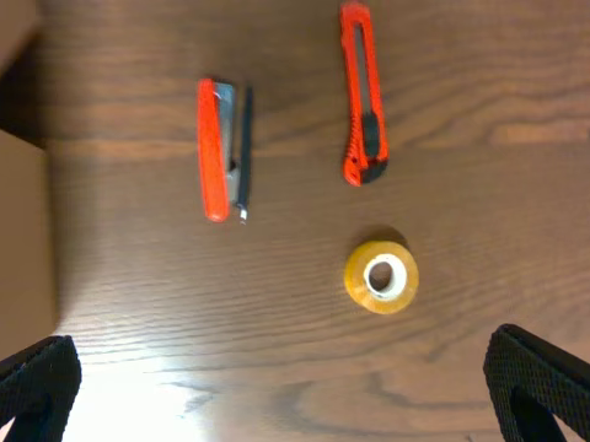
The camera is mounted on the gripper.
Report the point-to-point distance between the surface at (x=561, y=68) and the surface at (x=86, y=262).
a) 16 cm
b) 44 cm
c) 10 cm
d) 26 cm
b
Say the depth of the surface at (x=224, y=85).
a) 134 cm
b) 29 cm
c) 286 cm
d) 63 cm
b
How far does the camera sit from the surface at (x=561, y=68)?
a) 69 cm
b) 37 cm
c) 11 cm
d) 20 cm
b
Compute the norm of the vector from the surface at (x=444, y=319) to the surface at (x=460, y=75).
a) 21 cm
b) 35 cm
a
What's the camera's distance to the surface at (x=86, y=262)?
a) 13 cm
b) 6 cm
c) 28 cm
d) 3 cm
c
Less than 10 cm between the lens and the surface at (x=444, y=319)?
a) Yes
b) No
b
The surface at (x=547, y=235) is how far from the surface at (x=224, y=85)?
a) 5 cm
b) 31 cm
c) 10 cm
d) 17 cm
b
